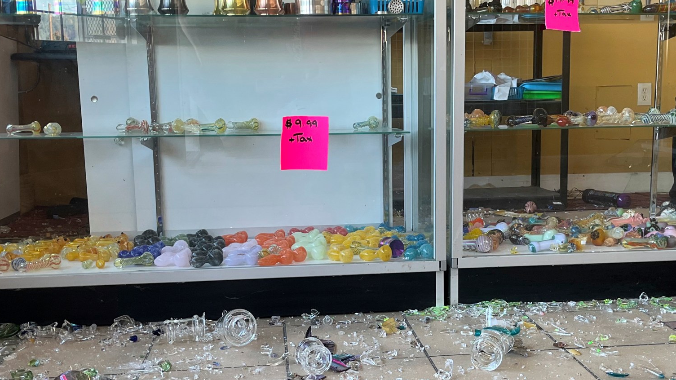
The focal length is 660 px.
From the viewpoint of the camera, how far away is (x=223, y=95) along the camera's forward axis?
312 centimetres

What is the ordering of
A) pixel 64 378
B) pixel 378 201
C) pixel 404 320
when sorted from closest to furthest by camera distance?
1. pixel 64 378
2. pixel 404 320
3. pixel 378 201

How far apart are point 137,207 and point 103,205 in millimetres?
150

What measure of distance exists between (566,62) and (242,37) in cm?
149

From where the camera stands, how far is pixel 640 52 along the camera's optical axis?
10.2 ft

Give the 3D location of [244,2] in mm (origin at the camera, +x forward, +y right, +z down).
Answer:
(2950, -409, -827)

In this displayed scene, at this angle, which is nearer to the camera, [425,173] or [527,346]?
[527,346]

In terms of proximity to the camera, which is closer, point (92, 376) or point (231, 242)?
point (92, 376)

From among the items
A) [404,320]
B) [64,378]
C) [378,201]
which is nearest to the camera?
[64,378]

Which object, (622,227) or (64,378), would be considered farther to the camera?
(622,227)

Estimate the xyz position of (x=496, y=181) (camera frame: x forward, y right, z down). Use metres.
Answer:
(3.02, 0.73, -0.04)

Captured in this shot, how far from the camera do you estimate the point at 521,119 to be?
3.00 m

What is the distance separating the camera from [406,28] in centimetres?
309

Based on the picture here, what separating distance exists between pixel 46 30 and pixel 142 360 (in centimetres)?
154

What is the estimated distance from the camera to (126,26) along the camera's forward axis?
10.1ft

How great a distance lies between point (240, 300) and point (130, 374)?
0.62 m

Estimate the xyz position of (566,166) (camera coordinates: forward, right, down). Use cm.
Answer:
(319, 112, -11)

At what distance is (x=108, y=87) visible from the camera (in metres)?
3.09

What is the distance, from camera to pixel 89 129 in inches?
121

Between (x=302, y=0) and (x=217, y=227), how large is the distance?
1.14 metres

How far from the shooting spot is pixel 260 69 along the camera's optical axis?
10.2ft

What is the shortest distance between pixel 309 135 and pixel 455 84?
707 mm

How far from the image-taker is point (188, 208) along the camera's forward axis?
3.23 metres
